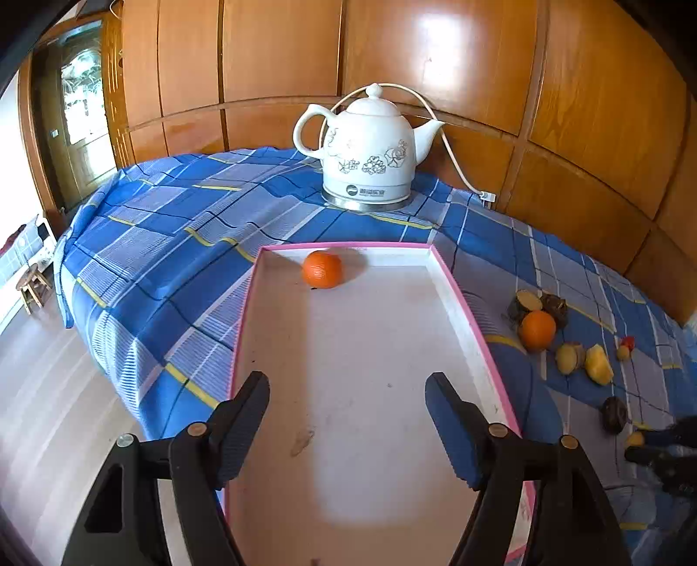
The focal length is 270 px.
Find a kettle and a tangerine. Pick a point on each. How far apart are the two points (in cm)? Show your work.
Kettle: pixel (371, 152), depth ≈ 32.6 cm
Tangerine: pixel (323, 272), depth ≈ 23.5 cm
Difference across the image ≈ 19.0 cm
Depth difference = 32.6 − 23.5 = 9.1 cm
Total distance = √(difference across the image² + depth difference²) = √(19.0² + 9.1²) = 21.1 cm
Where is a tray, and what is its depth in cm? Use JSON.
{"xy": [347, 476], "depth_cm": 14.9}
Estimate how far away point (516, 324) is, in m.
0.25
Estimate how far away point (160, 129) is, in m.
0.68
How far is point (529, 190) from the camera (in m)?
0.41
